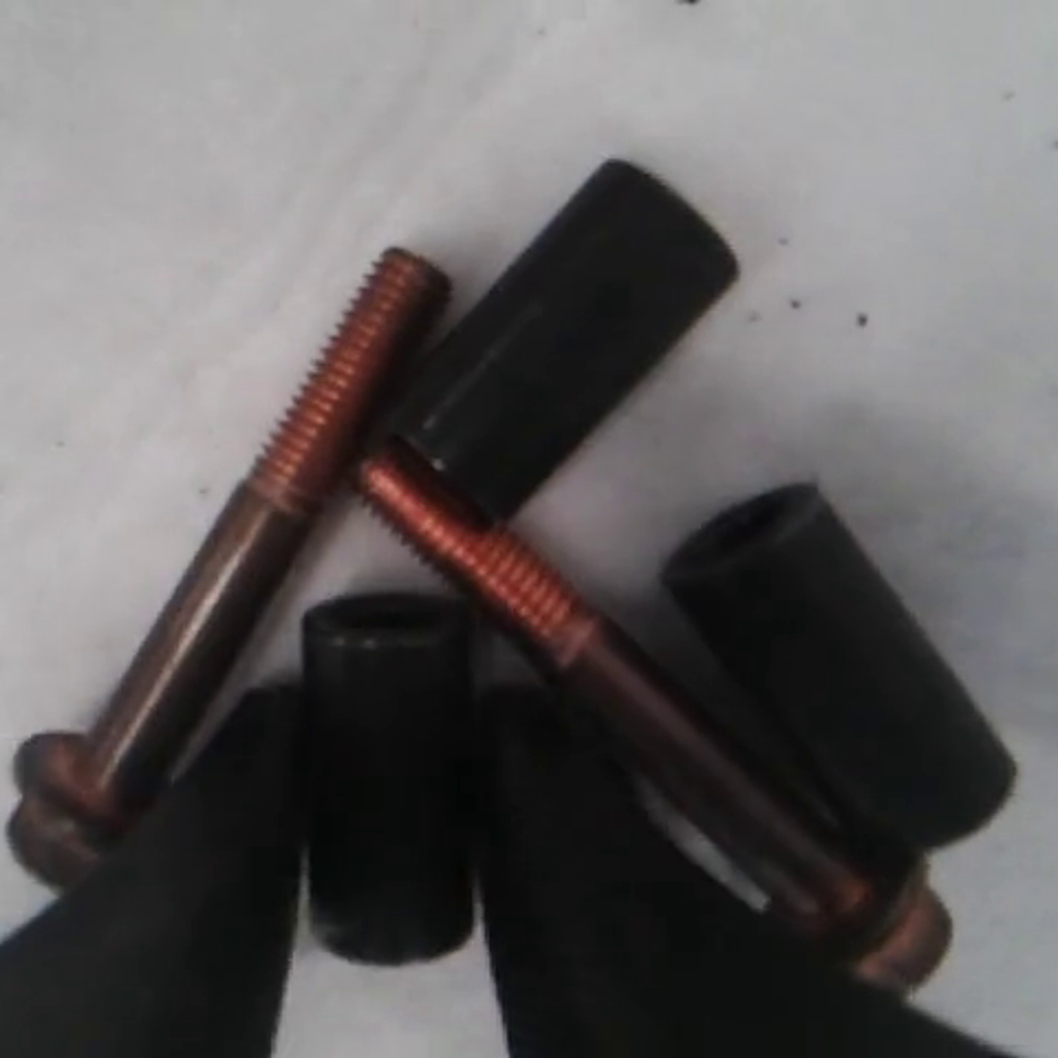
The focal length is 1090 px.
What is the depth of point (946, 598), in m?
0.111
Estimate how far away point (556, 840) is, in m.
0.086
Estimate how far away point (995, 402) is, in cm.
11.1
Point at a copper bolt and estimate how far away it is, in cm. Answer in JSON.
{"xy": [87, 783], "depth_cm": 10.6}
